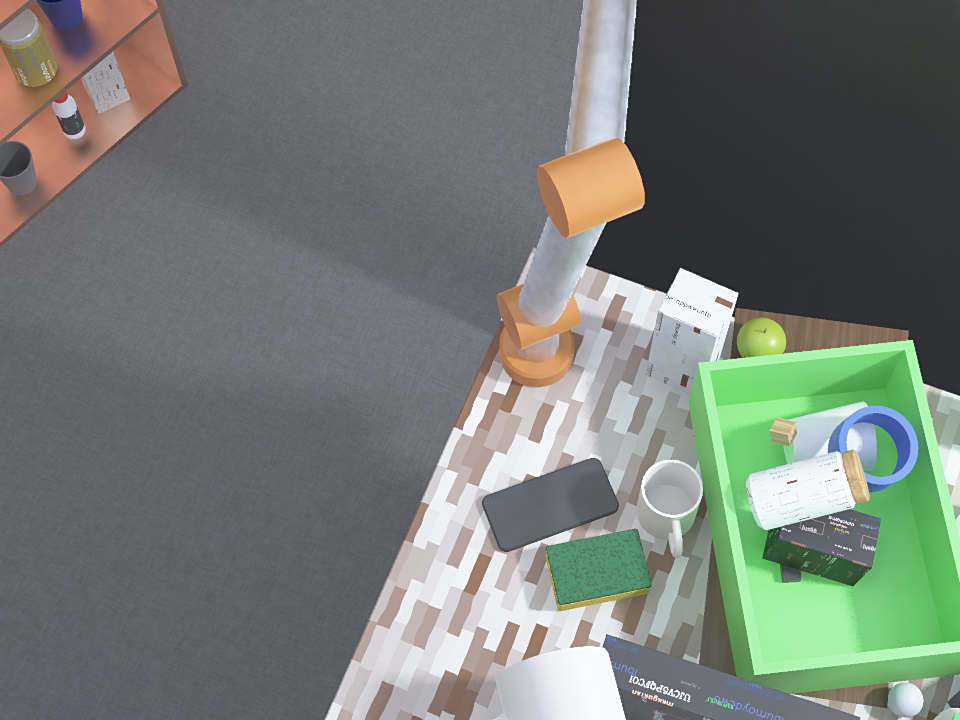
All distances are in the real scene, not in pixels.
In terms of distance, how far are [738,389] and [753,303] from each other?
0.590 metres

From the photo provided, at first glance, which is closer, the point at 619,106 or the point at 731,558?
the point at 619,106

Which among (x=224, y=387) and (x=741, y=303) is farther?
(x=224, y=387)

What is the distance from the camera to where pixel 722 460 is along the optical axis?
1.962m

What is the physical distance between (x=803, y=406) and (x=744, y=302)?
0.554 metres

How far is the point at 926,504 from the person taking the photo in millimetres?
1996

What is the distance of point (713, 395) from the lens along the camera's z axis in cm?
199.5

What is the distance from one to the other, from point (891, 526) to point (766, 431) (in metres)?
0.190

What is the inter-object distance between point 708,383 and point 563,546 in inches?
10.25

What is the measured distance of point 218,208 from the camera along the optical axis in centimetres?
329.2

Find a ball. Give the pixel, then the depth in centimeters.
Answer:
[905,700], 192.6 centimeters

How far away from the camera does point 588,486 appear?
207.0 cm

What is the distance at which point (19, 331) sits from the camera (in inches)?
125.48

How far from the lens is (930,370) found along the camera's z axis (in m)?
2.608

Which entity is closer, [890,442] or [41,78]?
[890,442]

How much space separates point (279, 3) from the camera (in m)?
3.489

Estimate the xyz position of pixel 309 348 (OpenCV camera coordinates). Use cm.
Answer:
(-32.1, -2.2, 316.6)

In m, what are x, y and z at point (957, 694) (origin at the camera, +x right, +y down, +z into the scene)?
(0.545, 0.382, 1.921)
